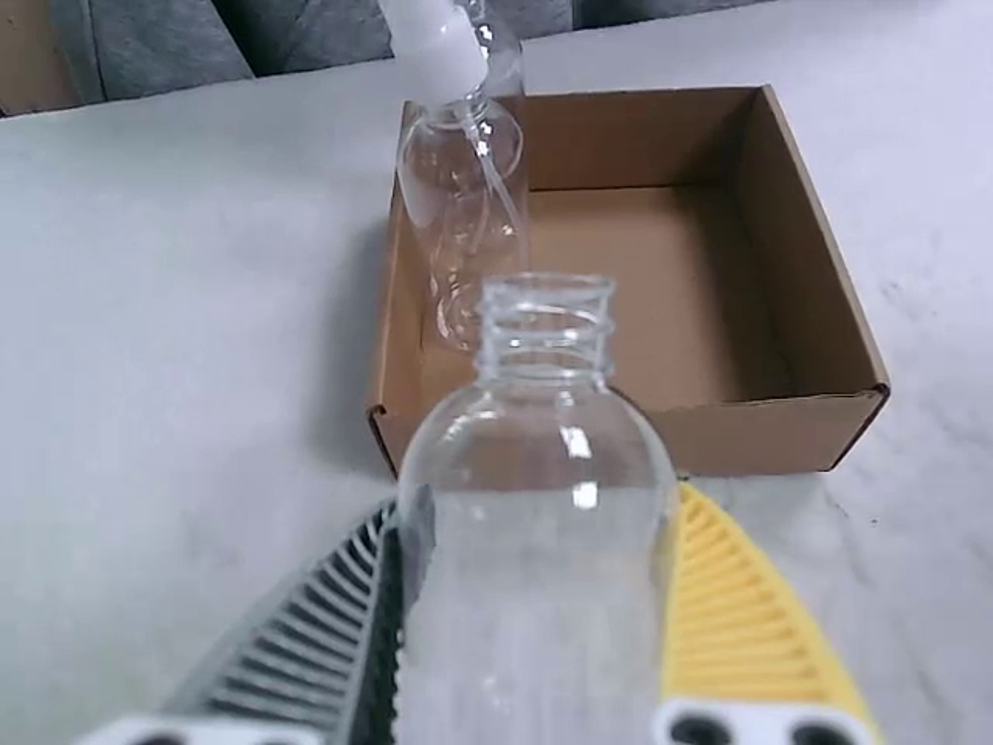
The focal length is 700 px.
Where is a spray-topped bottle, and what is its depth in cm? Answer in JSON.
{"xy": [460, 159], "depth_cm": 22.4}
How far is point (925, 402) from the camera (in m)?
0.265
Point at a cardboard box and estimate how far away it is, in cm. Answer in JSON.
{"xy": [674, 193], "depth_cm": 32.4}
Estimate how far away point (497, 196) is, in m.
0.238
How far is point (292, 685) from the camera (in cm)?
8.2
